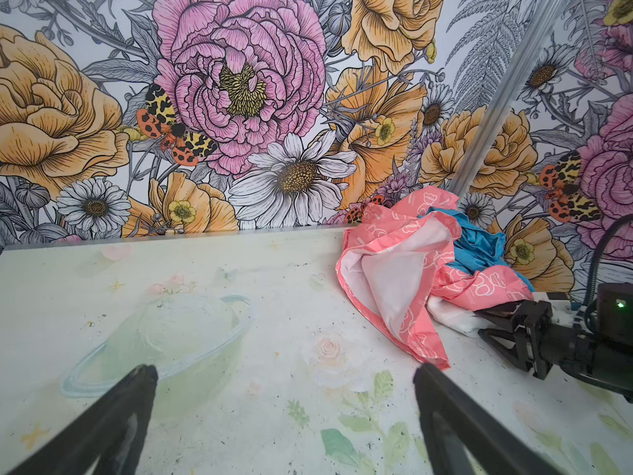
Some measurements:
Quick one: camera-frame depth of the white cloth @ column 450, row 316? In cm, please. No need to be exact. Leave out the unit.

54

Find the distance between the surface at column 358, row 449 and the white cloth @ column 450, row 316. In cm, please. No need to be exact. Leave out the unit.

30

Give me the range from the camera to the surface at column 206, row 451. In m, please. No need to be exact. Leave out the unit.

0.30

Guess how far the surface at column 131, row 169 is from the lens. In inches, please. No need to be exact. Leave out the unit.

20

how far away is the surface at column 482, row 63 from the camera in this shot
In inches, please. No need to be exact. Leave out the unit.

28

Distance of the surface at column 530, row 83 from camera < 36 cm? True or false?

False

